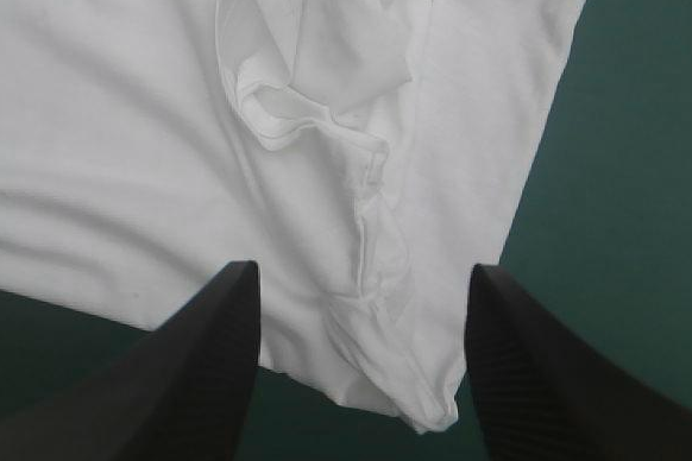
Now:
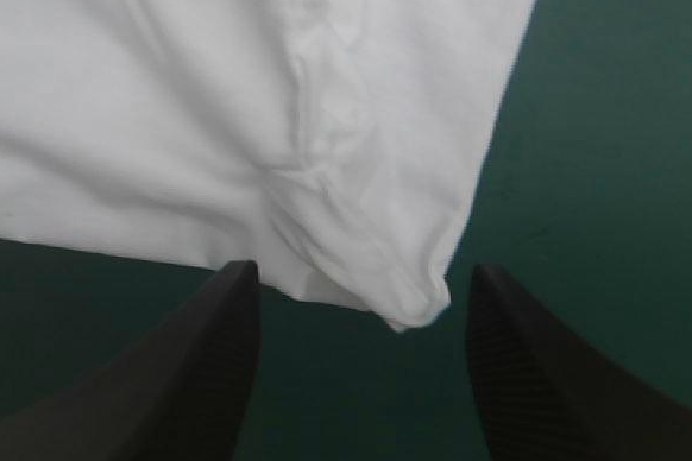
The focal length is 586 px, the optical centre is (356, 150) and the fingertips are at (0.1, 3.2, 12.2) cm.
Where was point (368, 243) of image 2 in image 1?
[401, 358]
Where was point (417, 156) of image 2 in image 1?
[437, 296]
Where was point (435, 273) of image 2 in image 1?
[448, 393]
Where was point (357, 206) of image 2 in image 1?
[395, 329]
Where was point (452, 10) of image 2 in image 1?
[465, 189]
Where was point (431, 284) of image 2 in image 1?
[444, 401]
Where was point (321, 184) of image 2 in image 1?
[371, 310]
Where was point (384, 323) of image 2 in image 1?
[409, 426]
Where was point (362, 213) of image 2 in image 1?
[398, 334]
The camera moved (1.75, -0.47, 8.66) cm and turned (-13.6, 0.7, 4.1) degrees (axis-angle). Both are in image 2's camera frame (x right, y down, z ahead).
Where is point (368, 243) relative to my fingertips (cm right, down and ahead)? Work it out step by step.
Match in image 1: (401, 358)
Lens distortion: small
Corrected for the turn = (401, 358) rotated by (13.6, -0.7, -4.1) degrees = (401, 208)
Disparity in y = 208 - 243 = -35 px
Pixels from centre = 208 - 150 = 58 px
Depth = (focal length · move down - pixels from centre · move ahead) / disparity = (586 · (-0.47) - 58 · 8.66) / (-35) = (-275.42 - 502.28) / (-35) = -777.7 / (-35) = 22.2 cm
Right of the camera = (x - centre x) · depth / focal length = (368 - 356) · 22.2 / 586 = 0.5 cm
Down from the camera = (y - centre y) · depth / focal length = (243 - 150) · 22.2 / 586 = 3.5 cm
From the fingertips = (right, down, depth) - fingertips = (0.5, 3.5, 22.2) - (0.1, 3.2, 12.2) = (0.4, 0.3, 10.0) cm
Between the fingers? no
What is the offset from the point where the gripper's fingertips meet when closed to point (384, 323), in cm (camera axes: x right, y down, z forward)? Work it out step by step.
Match in image 1: (409, 426)
Lens distortion: small
Corrected for the turn = (409, 426) rotated by (13.6, -0.7, -4.1) degrees = (411, 267)
Disparity in y = 267 - 323 = -56 px
Pixels from centre = 267 - 150 = 117 px
Depth = (focal length · move down - pixels from centre · move ahead) / disparity = (586 · (-0.47) - 117 · 8.66) / (-56) = (-275.42 - 1013.22) / (-56) = -1288.64 / (-56) = 23.0 cm
Right of the camera = (x - centre x) · depth / focal length = (384 - 356) · 23.0 / 586 = 1.1 cm
Down from the camera = (y - centre y) · depth / focal length = (323 - 150) · 23.0 / 586 = 6.8 cm
From the fingertips = (right, down, depth) - fingertips = (1.1, 6.8, 23.0) - (0.1, 3.2, 12.2) = (1.0, 3.6, 10.8) cm
Between the fingers? no
